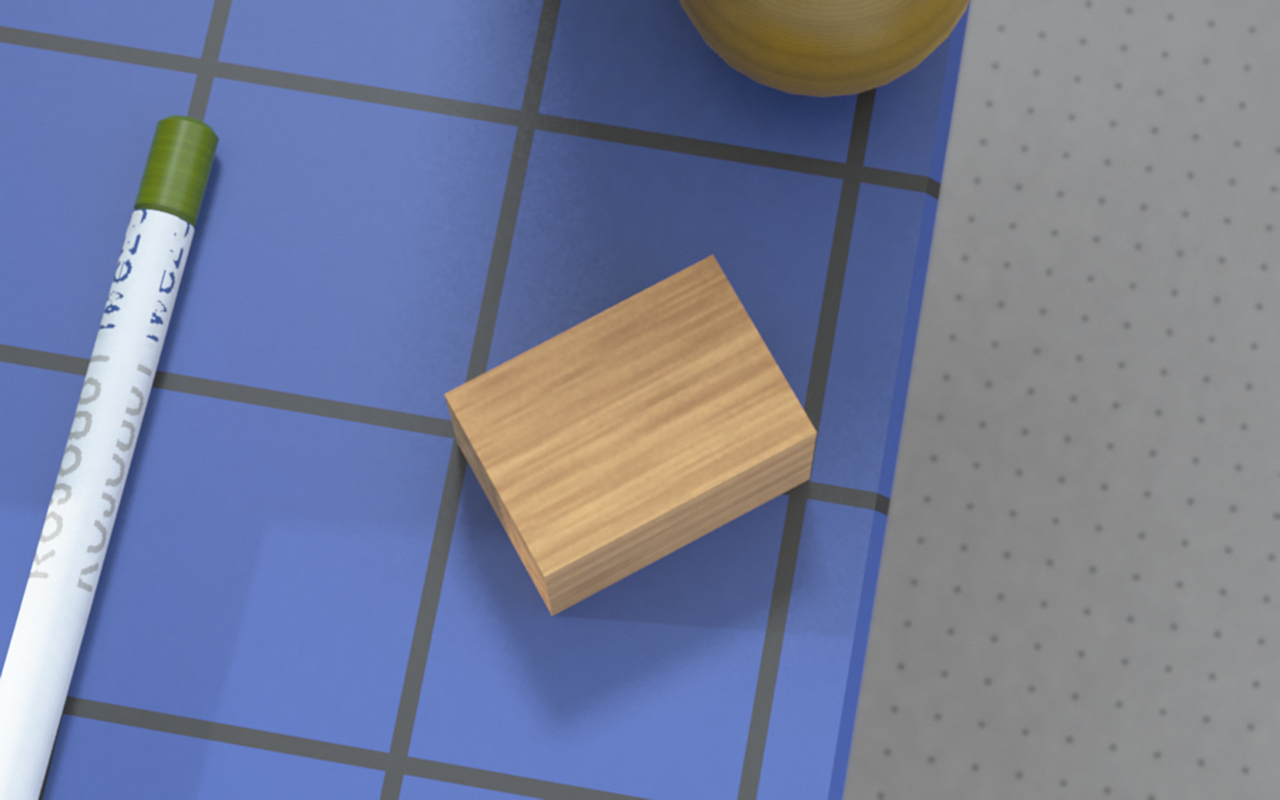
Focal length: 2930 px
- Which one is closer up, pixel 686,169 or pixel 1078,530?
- pixel 686,169
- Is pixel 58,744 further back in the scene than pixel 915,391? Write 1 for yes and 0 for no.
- 0
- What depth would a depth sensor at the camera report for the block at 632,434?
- ~37.6 cm
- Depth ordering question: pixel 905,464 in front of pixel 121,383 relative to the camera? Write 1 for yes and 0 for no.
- 0
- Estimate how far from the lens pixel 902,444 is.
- ~133.9 cm
